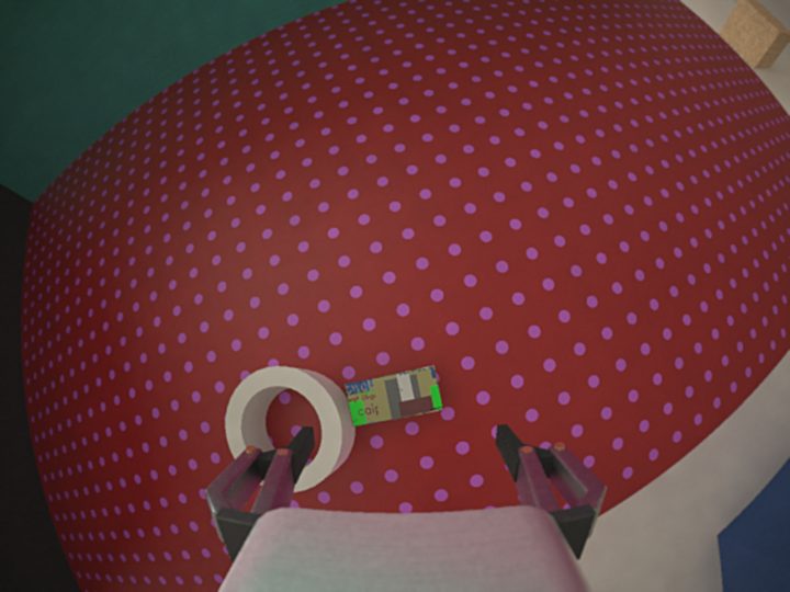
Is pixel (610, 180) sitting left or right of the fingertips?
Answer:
My answer: right.
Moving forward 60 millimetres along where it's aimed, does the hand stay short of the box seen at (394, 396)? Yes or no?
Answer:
Yes.
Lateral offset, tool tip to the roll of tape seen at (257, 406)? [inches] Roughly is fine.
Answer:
Estimate: 5 inches to the left.
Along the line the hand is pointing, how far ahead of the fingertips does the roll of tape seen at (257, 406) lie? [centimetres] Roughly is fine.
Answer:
The roll of tape seen at (257, 406): 13 centimetres.
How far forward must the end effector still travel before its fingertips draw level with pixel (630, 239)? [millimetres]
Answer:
178 millimetres.
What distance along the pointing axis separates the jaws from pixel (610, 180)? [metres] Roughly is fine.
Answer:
0.20 metres along the approach axis.
